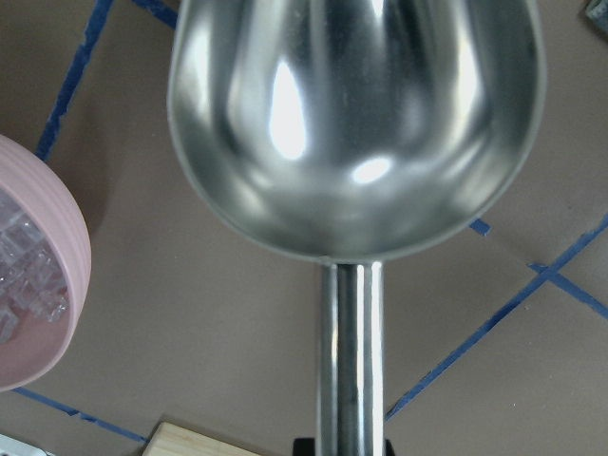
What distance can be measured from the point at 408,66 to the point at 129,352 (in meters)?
0.389

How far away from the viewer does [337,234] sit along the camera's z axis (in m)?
0.124

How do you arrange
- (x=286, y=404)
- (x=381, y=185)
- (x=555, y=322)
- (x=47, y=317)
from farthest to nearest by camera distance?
(x=286, y=404) > (x=555, y=322) > (x=47, y=317) > (x=381, y=185)

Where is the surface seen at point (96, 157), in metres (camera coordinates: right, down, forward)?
(-0.156, -0.052, 0.328)

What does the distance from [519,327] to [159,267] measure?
0.328 metres

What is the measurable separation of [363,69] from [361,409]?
0.309 ft

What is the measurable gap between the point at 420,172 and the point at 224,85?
0.213 feet

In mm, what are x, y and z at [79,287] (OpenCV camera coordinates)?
(-143, 38, 278)

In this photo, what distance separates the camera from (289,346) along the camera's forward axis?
1.366ft

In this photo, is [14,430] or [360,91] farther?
[14,430]

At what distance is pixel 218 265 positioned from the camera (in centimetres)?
37.4

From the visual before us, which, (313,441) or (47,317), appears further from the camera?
(47,317)

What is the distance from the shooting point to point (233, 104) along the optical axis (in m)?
0.134

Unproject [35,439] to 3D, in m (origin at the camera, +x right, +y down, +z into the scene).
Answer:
(-0.297, 0.235, 0.481)

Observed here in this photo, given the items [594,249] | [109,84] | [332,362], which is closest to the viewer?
[332,362]

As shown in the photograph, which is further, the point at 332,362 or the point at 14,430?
the point at 14,430

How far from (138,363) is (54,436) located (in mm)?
157

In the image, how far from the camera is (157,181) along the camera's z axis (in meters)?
0.338

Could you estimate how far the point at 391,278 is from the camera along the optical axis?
380mm

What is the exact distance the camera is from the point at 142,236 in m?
0.360

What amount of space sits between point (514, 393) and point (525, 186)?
23.1 cm

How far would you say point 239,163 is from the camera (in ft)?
0.439

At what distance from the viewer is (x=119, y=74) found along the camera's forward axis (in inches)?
11.84
